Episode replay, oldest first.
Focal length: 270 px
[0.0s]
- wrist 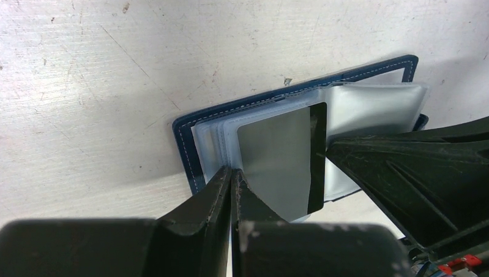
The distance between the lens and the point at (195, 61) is 12.4 centimetres.
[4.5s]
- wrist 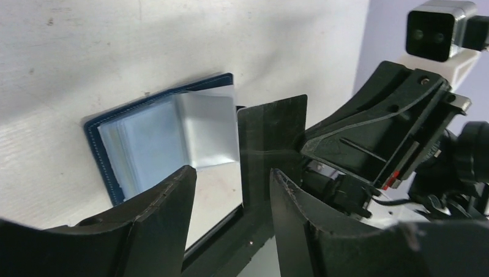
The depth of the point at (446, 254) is 3.0 centimetres.
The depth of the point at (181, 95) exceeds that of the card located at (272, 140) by 6.7 centimetres.
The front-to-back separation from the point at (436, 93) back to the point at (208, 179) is 13.7 centimetres.
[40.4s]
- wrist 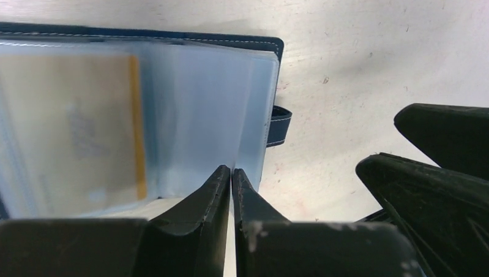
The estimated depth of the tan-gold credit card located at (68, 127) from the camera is 12.6 centimetres.
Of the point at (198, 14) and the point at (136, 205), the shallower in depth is the point at (198, 14).
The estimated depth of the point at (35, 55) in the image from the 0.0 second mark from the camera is 10.1 centimetres.
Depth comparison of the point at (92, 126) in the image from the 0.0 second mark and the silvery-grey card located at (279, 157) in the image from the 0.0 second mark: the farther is the silvery-grey card located at (279, 157) in the image from the 0.0 second mark.
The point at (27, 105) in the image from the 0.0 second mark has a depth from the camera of 10.8 centimetres.
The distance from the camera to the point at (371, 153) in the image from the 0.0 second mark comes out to 15.8 centimetres.
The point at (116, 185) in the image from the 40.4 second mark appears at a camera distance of 15.2 centimetres.
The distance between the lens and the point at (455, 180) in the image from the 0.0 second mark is 13.6 centimetres.
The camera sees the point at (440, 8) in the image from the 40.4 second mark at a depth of 21.5 centimetres.
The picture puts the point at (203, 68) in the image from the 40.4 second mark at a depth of 13.8 centimetres.
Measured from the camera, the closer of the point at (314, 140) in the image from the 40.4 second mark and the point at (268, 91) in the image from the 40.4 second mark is the point at (268, 91) in the image from the 40.4 second mark.
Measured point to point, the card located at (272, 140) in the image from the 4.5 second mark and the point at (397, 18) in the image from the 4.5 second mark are 59.0 centimetres apart.
